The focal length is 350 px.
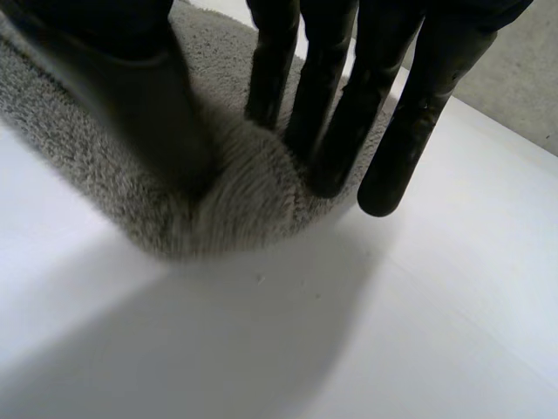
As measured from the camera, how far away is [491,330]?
226 mm

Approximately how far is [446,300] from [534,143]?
1.584 ft

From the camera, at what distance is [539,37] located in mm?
515

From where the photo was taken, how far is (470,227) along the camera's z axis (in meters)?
0.300

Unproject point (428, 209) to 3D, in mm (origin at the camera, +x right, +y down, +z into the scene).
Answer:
(133, 3, 299)

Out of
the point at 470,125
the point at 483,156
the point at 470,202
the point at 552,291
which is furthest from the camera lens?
the point at 470,125

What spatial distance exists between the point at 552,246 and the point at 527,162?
0.629 ft

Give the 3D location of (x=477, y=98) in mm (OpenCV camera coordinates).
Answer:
(346, -186, 586)

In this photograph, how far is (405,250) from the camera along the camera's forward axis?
0.252 metres

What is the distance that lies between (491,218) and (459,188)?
42 mm

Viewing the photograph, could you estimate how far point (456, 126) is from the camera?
47.9cm

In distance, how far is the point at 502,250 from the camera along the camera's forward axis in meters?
0.289

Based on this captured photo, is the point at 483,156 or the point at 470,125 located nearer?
the point at 483,156

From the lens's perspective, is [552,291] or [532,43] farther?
[532,43]

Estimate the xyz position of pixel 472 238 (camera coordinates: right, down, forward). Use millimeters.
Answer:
(167, 27, 289)

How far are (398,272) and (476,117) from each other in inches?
17.00

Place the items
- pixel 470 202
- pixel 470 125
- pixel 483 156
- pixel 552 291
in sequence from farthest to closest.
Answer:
1. pixel 470 125
2. pixel 483 156
3. pixel 470 202
4. pixel 552 291

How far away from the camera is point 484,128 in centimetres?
51.8

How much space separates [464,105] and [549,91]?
0.387ft

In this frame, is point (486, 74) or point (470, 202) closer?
point (470, 202)

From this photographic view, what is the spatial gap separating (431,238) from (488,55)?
453 mm

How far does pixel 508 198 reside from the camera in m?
0.359

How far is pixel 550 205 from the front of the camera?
1.238ft
